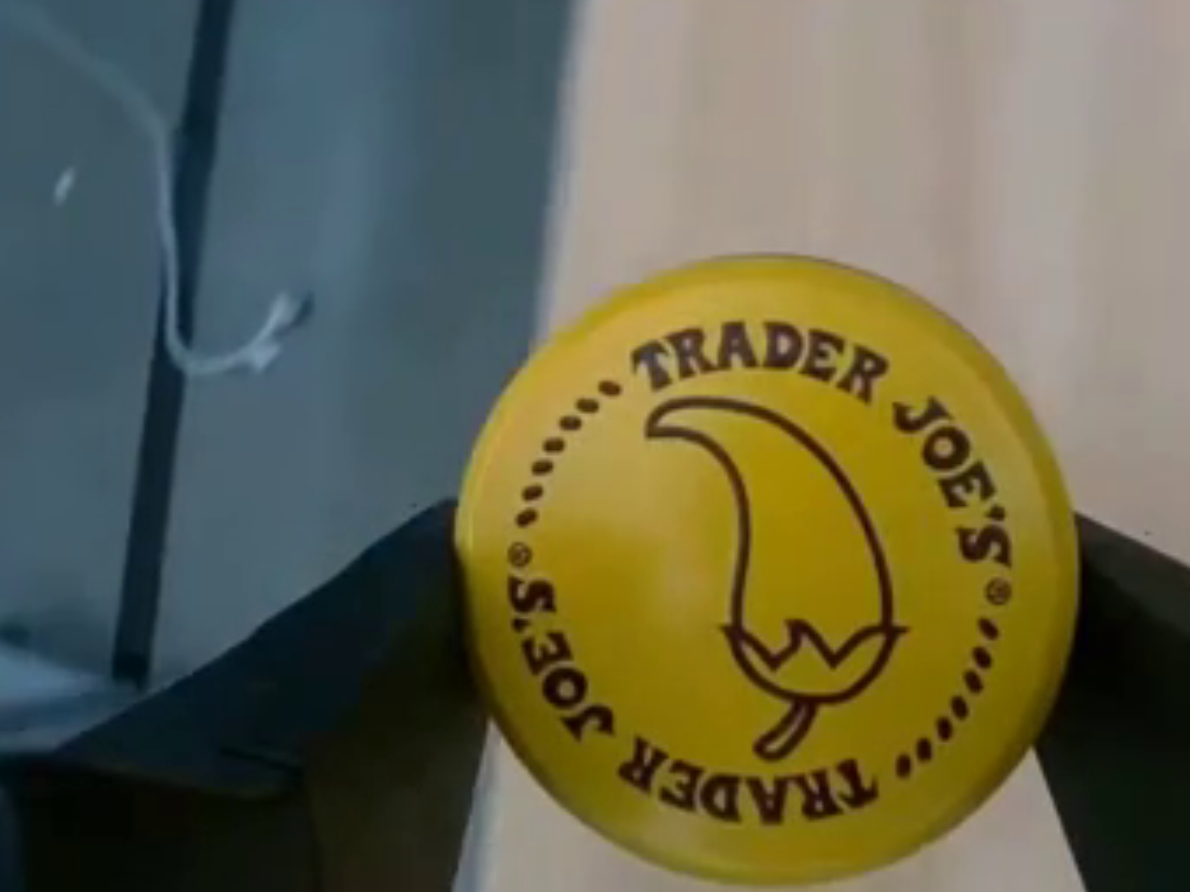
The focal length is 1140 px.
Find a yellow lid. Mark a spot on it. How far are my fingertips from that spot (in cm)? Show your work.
Where the fingertips would meet: pixel (755, 561), depth: about 11.0 cm
Yellow lid: pixel (768, 526), depth: about 8.3 cm
Forward = object depth - fingertip depth = 8.3 - 11.0 = -2.7 cm
Right of the fingertips: about -0.1 cm
Down from the fingertips: about -0.7 cm
Straight-line distance = sqrt(forward^2 + right^2 + down^2) = sqrt((-2.7)^2 + (-0.1)^2 + (-0.7)^2) = 2.8 cm
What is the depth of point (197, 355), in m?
1.558
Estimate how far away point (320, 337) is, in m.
1.460
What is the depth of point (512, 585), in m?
0.086
